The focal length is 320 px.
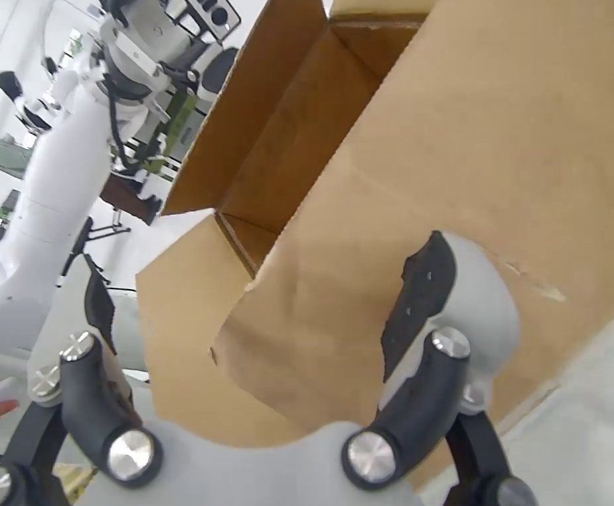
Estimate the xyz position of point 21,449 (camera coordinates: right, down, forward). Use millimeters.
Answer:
(-63, 44, 61)

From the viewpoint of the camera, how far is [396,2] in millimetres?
225

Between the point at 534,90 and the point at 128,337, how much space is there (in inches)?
29.42

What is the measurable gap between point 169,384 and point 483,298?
0.250 meters

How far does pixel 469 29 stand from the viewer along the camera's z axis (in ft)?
0.380

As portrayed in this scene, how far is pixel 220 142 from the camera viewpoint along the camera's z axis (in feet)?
0.944

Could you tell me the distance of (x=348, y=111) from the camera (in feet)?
1.119

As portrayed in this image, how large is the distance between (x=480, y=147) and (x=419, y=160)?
0.83 inches

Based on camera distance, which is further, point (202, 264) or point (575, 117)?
point (202, 264)

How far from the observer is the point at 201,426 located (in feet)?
0.724

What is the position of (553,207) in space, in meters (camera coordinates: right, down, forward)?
(0.085, -0.016, 0.116)

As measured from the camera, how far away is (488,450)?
7.7cm

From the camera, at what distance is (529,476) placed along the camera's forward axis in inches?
9.82

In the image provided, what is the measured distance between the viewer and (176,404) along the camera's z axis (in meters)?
0.239

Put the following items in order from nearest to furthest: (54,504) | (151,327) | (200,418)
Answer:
(54,504) < (200,418) < (151,327)

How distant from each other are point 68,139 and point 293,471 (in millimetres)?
416

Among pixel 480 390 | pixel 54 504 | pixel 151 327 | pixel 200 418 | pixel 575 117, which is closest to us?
pixel 54 504

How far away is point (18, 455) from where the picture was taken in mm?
60

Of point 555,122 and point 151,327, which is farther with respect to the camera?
point 151,327

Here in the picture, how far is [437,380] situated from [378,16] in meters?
0.271

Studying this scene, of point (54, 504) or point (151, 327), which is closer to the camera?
point (54, 504)

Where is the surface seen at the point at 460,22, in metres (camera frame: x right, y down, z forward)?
(0.057, -0.085, 0.116)

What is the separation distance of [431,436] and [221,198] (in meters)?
0.323
